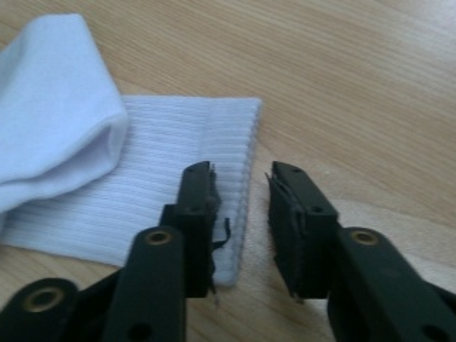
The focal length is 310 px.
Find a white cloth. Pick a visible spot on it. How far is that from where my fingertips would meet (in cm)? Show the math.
Where the fingertips would meet: at (239, 188), depth ≈ 11.2 cm
White cloth: at (10, 150), depth ≈ 11.2 cm
Forward = object depth - fingertip depth = 11.2 - 11.2 = 0.0 cm
Right of the fingertips ≈ -8.3 cm
Down from the fingertips ≈ -1.4 cm
Straight-line distance = √(forward² + right² + down²) = √(0.0² + (-8.3)² + (-1.4)²) = 8.4 cm
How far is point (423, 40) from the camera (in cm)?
13.7
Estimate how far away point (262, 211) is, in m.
0.11
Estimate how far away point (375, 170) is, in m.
0.12
